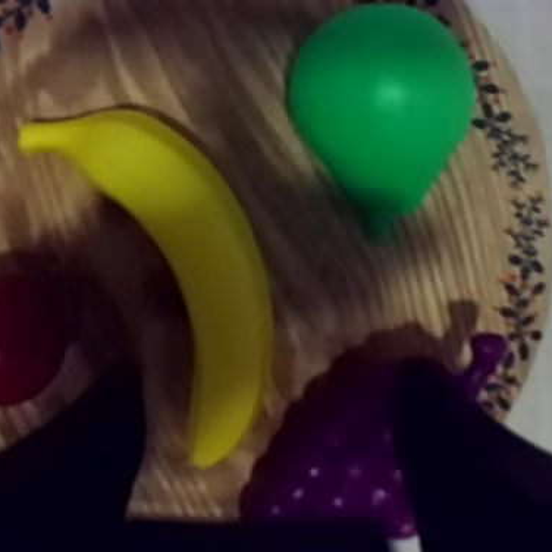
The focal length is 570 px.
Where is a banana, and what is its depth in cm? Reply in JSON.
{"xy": [147, 168], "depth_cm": 18.3}
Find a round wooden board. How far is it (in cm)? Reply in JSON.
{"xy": [13, 62], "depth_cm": 18.7}
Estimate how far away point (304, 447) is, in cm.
21.1
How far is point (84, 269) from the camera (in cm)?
21.2
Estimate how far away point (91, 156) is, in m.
0.182
